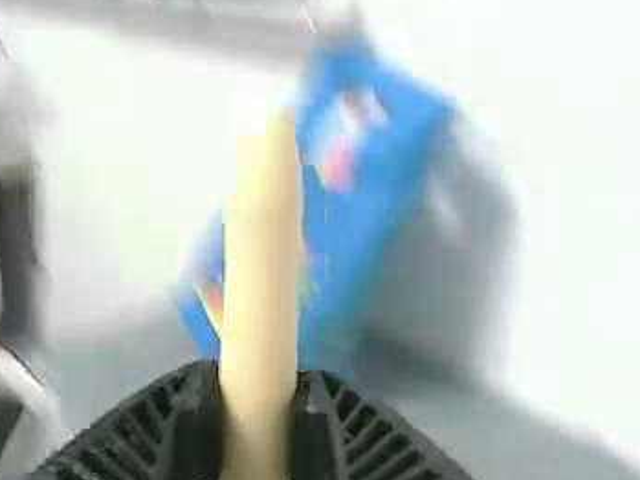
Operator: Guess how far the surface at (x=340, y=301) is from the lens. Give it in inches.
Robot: 21.2in
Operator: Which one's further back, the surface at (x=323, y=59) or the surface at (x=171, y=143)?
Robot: the surface at (x=171, y=143)
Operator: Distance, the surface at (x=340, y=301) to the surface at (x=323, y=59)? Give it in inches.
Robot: 8.4in
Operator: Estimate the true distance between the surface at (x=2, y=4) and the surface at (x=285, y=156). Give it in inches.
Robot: 45.9in
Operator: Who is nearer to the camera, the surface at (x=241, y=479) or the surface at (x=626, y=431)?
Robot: the surface at (x=241, y=479)
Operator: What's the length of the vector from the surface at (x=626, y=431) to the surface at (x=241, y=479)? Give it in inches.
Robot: 20.0in
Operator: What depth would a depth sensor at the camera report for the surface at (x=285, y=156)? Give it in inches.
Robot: 4.8in
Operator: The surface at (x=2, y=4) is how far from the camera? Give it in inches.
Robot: 45.4in
